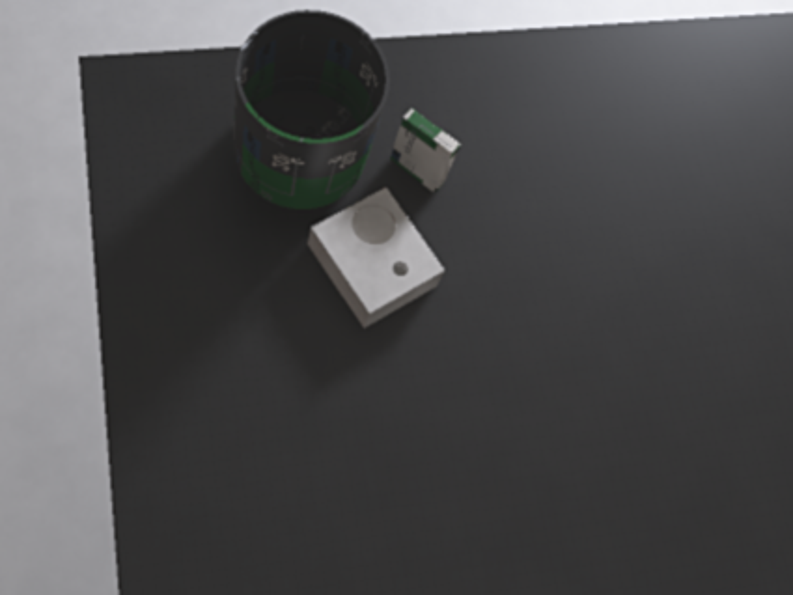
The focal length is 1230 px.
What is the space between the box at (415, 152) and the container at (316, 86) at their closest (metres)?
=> 0.022
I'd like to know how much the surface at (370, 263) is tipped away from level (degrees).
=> 0
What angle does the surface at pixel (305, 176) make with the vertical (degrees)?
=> 1
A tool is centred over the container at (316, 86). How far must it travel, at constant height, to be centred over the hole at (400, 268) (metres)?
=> 0.166
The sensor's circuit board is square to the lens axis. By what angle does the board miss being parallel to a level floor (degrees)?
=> 23
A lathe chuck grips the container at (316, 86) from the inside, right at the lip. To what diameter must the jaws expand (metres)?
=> 0.130
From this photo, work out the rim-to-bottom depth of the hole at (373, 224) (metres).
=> 0.007
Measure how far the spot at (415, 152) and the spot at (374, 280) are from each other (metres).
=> 0.138
